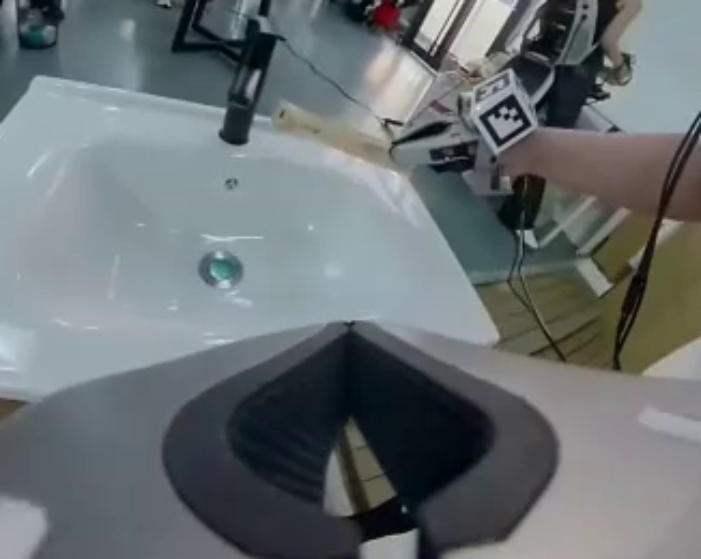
Measure how much further back pixel 547,319 is relative to pixel 469,336. I need it in feet.
3.5 ft.

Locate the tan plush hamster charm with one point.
No tan plush hamster charm in view.

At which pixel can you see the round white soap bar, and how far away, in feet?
Round white soap bar not found.

How far is the sink at 97,267 away from pixel 315,24 in feet?
11.3 ft.

